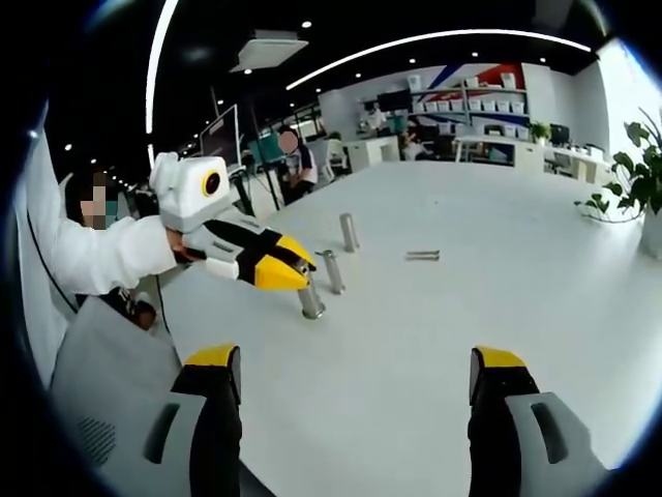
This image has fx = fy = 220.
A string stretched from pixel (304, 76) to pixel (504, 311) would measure 540.2 centimeters.
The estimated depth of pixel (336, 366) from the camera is 19.8 centimeters.
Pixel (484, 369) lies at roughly 7.5 centimeters from the camera.
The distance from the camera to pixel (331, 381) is 18.3 centimeters.
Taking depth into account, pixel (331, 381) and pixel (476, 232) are 33.9 centimeters apart.
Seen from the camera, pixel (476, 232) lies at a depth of 34.6 centimeters.
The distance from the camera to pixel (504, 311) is 19.6 centimeters.
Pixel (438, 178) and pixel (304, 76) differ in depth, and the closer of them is pixel (438, 178).
